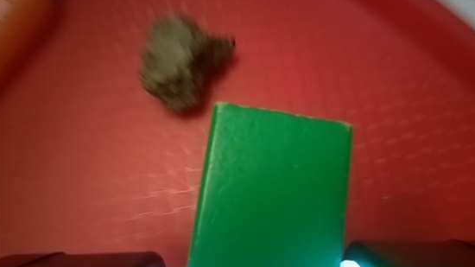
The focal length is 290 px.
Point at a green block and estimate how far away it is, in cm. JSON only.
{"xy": [270, 241], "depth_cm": 7.3}
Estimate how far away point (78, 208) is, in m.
0.130
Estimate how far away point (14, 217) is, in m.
0.129
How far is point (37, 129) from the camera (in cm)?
13.2
